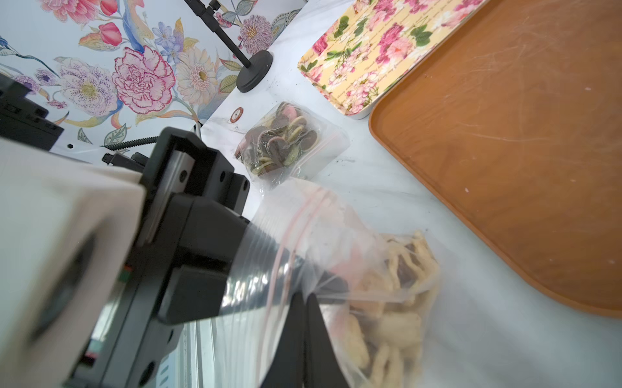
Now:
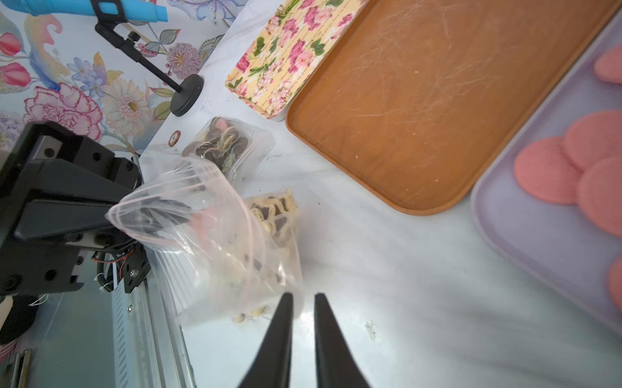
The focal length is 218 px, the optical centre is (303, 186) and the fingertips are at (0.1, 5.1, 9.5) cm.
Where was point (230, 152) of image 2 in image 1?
[297, 146]
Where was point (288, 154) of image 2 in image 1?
[365, 161]
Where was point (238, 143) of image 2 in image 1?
[307, 137]
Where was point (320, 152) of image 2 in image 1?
[411, 170]
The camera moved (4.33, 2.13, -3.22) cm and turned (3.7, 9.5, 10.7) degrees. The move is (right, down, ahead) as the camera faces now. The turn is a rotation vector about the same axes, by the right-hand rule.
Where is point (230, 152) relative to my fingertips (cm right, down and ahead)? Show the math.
Match in image 1: (297, 146)
Lens distortion: small
Corrected for the turn = (297, 146) rotated by (-3.7, -9.5, -10.7) degrees = (255, 165)
Parallax in x = 255 - 230 = 25 px
Pixels from centre = 255 - 303 = -48 px
Depth = (focal length × move right - pixels from centre × move ahead) / parallax = (218 × 4.33 - (-48) × (-3.22)) / 25 = (943.94 - 154.56) / 25 = 789.38 / 25 = 31.6 cm
Right of the camera ≈ -10.6 cm
Down from the camera ≈ -4.5 cm
Offset = (right, down, depth) - fingertips = (-10.6, -4.5, 31.6) - (0.1, 5.1, 9.5) = (-10.7, -9.6, 22.1) cm
Between the fingers? no
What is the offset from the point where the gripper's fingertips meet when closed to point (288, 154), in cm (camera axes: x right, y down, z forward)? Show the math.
Match in image 1: (365, 161)
Lens distortion: small
Corrected for the turn = (365, 161) rotated by (-3.7, -9.5, -10.7) degrees = (323, 168)
Parallax in x = 323 - 288 = 35 px
Pixels from centre = 323 - 303 = 20 px
Depth = (focal length × move right - pixels from centre × move ahead) / parallax = (218 × 4.33 - 20 × (-3.22)) / 35 = (943.94 - (-64.4)) / 35 = 1008.34 / 35 = 28.8 cm
Right of the camera ≈ -2.0 cm
Down from the camera ≈ -4.0 cm
Offset = (right, down, depth) - fingertips = (-2.0, -4.0, 28.8) - (0.1, 5.1, 9.5) = (-2.1, -9.1, 19.3) cm
Between the fingers? no
